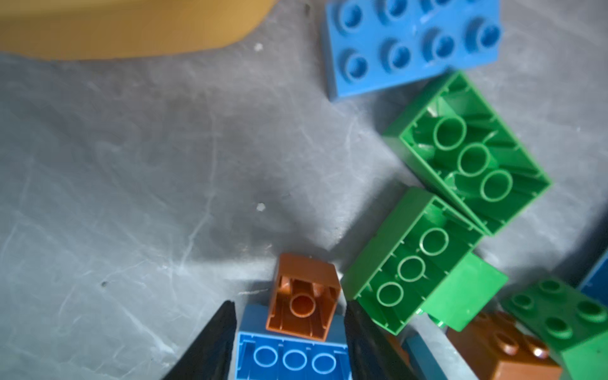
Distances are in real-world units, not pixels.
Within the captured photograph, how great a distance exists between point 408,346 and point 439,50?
152 millimetres

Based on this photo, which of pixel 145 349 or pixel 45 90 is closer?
pixel 45 90

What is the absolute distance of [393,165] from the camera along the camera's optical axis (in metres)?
0.111

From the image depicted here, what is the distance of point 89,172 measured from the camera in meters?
0.114

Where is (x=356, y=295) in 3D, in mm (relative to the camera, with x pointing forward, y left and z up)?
(104, -32, -48)

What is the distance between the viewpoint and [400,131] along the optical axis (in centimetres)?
8.9

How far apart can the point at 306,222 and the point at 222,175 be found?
5.1 centimetres

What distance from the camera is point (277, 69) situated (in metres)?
0.101

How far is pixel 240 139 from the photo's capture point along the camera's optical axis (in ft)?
0.358

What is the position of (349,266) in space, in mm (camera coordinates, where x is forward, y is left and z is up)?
(126, -34, -41)

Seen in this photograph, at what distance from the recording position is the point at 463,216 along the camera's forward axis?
9.8 cm

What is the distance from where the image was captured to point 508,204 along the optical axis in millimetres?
96

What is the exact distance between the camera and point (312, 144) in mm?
109

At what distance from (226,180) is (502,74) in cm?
14.4

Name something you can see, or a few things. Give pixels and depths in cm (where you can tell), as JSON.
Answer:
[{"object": "upturned blue brick", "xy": [293, 358], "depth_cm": 11.8}, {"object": "small orange brick", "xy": [304, 296]}, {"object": "blue eight-stud brick", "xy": [411, 43], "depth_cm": 8.1}]

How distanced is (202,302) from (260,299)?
3.7cm

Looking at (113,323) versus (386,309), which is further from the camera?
(113,323)

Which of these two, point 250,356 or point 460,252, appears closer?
point 460,252
